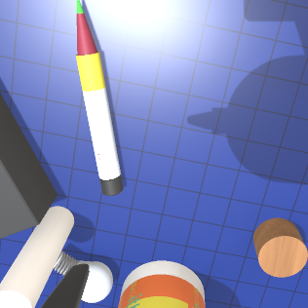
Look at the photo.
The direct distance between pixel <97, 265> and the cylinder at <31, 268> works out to 68 millimetres.
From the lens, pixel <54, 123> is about 266 millimetres away.
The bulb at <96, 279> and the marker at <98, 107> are 120 millimetres apart.
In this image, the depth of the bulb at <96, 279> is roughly 284 millimetres.
